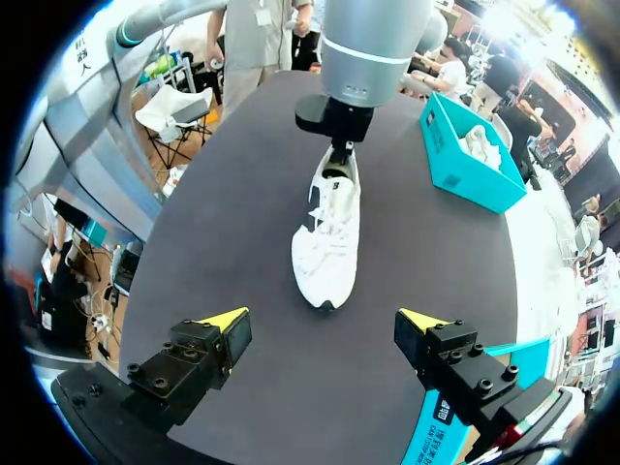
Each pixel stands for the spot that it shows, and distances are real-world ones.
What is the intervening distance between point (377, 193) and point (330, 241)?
211 mm

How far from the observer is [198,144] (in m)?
1.450

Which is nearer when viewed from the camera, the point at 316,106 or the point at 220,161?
the point at 316,106

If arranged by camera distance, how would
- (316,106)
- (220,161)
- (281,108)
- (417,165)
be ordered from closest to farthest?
(316,106) < (220,161) < (417,165) < (281,108)

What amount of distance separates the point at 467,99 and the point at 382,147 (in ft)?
14.857

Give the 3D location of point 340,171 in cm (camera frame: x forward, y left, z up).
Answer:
(33.5, -2.8, 11.3)

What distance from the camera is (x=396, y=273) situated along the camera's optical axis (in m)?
0.369

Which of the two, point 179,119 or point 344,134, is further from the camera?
point 179,119

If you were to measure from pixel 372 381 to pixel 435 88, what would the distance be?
243.0 cm

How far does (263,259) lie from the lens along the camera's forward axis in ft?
1.163

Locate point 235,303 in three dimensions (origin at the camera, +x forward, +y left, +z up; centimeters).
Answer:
(31.6, 15.2, -11.3)

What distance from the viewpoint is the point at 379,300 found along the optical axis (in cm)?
34.5

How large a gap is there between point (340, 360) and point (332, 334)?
0.049 metres

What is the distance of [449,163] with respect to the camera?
41.1 centimetres

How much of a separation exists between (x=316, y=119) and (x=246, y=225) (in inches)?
9.20

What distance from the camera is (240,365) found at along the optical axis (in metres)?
0.273

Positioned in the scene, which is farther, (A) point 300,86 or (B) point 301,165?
(A) point 300,86

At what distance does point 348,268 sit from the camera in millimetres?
302

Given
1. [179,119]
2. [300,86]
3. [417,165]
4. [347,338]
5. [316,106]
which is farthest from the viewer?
[179,119]

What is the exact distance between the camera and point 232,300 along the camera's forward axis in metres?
0.316

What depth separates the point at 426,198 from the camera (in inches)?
18.03

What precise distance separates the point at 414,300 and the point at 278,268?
0.855 ft

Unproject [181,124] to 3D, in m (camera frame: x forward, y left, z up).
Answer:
(0.927, 0.925, 0.739)
